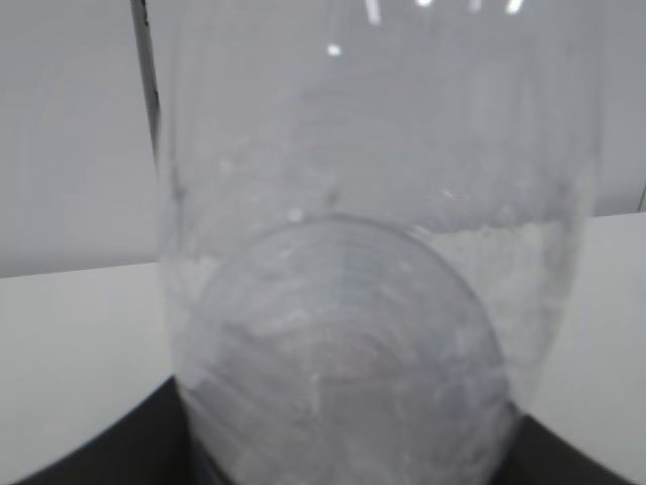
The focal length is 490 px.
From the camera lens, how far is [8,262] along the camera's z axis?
34.4 centimetres

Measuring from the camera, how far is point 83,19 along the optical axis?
11.41 inches

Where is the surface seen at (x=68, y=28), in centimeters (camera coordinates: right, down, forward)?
(-15.0, -11.6, 29.0)

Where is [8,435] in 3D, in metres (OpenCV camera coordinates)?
(-0.142, 0.093, 0.223)

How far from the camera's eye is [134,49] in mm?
305

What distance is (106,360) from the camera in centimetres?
27.2

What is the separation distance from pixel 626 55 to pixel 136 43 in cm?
36.4

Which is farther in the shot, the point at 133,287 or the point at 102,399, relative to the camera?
the point at 133,287

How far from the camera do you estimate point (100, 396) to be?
249 millimetres

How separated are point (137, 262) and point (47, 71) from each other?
14.0 cm

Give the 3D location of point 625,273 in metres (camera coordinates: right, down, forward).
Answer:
(0.257, 0.038, 0.429)

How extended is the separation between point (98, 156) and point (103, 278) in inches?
3.27

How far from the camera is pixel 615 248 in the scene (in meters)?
0.47

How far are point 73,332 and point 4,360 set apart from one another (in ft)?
0.12

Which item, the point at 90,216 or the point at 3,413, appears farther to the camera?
the point at 90,216

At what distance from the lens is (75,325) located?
0.966 ft

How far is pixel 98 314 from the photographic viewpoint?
30.6 centimetres

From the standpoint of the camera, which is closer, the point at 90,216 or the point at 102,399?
the point at 102,399

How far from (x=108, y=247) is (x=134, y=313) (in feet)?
0.24

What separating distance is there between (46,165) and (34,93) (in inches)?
1.82

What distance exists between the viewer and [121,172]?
1.110ft
